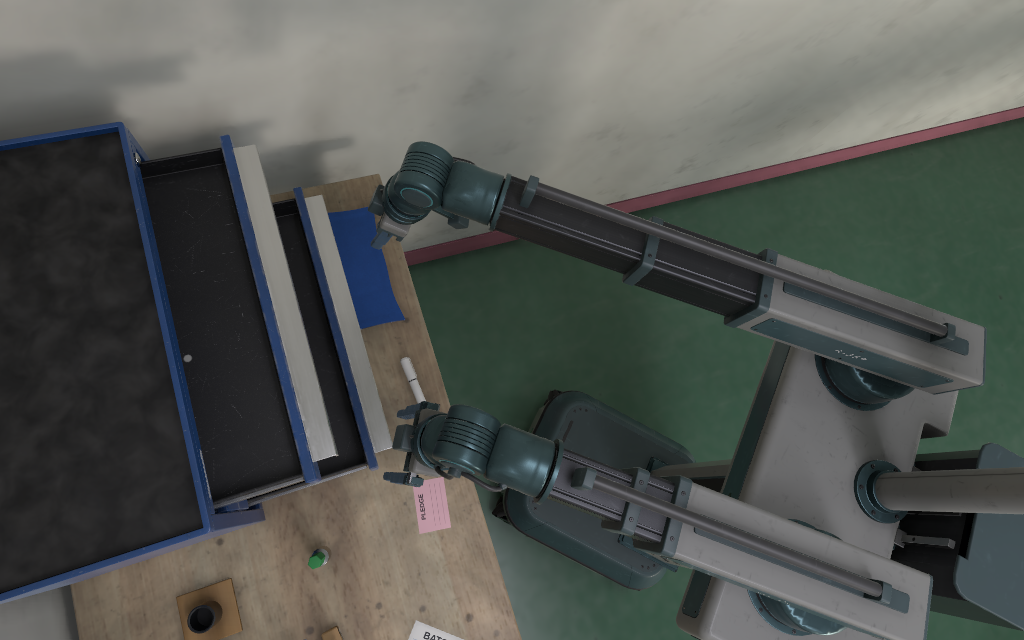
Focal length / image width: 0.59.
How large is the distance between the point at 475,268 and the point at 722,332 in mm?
993

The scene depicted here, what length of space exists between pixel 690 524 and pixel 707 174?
1950mm

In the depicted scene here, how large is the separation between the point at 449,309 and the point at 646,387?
782 millimetres

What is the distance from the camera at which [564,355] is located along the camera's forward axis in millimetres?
2259

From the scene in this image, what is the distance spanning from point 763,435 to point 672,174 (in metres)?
1.515

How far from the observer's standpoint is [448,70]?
124.3 centimetres

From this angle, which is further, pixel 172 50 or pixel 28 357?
pixel 172 50

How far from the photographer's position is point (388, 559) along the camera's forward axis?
1138 millimetres

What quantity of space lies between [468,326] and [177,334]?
1344mm

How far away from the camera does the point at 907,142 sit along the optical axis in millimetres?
2799

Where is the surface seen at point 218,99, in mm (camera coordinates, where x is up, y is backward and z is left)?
(397, -1110, 528)

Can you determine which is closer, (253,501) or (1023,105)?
(253,501)

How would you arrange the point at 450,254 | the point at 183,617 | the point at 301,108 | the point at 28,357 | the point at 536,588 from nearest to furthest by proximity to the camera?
the point at 28,357 → the point at 183,617 → the point at 301,108 → the point at 536,588 → the point at 450,254

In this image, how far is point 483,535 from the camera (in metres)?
1.180

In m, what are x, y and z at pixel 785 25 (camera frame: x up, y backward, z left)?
(0.715, -1.496, -0.664)

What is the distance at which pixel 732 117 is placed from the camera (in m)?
1.921

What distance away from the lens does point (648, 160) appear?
6.678 feet

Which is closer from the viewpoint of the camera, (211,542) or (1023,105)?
(211,542)

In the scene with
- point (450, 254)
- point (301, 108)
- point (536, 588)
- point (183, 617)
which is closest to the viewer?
point (183, 617)

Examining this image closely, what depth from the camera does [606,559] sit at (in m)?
1.846

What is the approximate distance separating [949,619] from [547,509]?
164.6 cm

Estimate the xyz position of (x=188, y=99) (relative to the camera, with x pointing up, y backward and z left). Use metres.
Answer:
(0.388, -1.086, 0.570)

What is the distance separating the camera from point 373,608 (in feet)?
3.646
